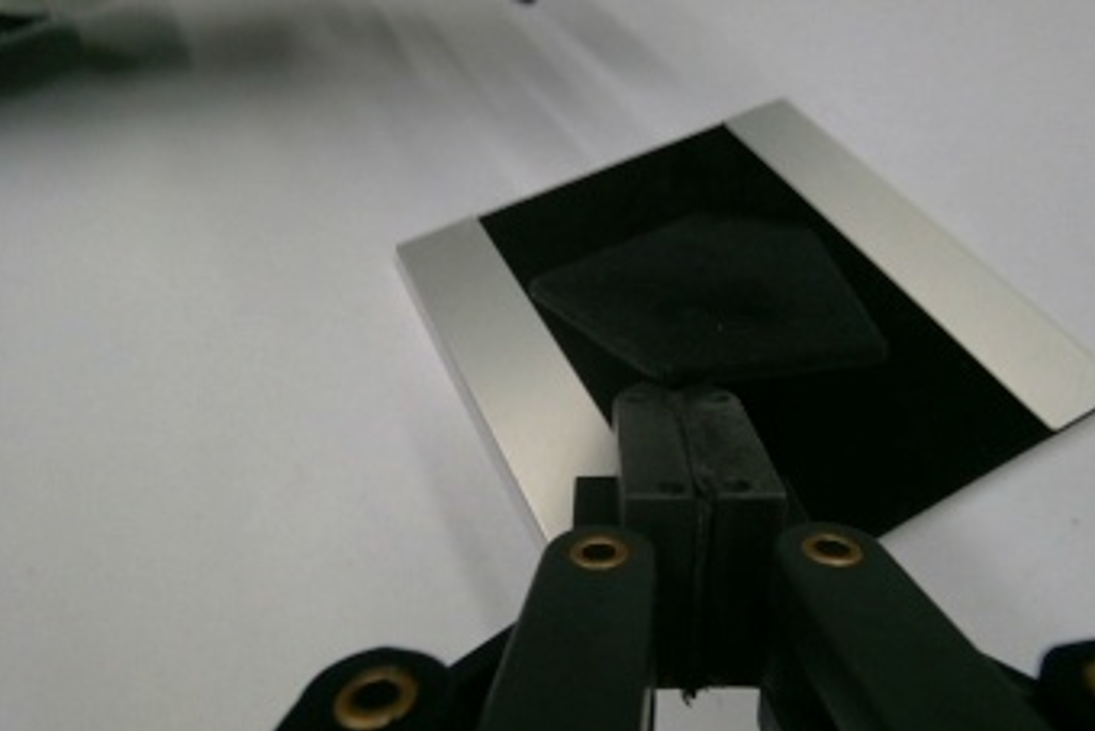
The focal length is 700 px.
In camera coordinates, the silver strip @ x=1022, y=346 has a depth of 20.4 cm.
From one end to the other, the silver strip @ x=1022, y=346 is roughly 15.5 cm.
